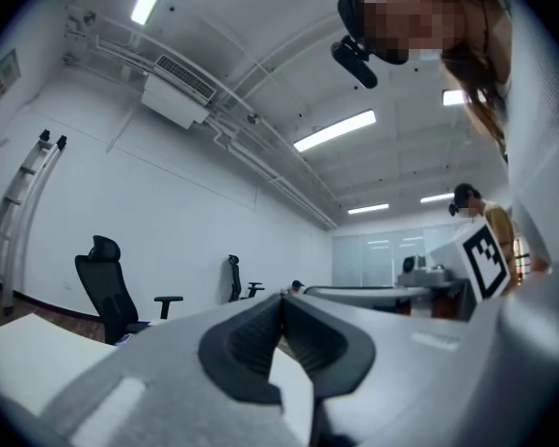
Q1. What's the camera's distance to pixel (238,174), in m? Tell me briefly.
A1. It's roughly 2.62 m from the lens.

Q2. What depth would a depth sensor at the camera report for pixel (306,94), in m? Tell me briefly.
A2. Somewhere near 1.81 m.

Q3. distance camera pixel (202,253)
I need it in m. Tell me briefly.
A3. Pixel (202,253) sits about 1.93 m away.

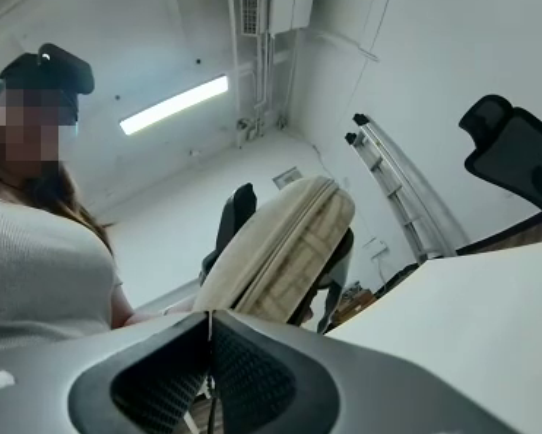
Q4. What's the camera's distance to pixel (155,62), in m? Tell me briefly.
A4. It's roughly 1.78 m from the lens.

Q5. What depth would a depth sensor at the camera report for pixel (284,48), in m? Tell me briefly.
A5. Somewhere near 2.43 m.

Q6. distance camera pixel (308,122)
I need it in m. Tell me briefly.
A6. Pixel (308,122) sits about 3.15 m away.

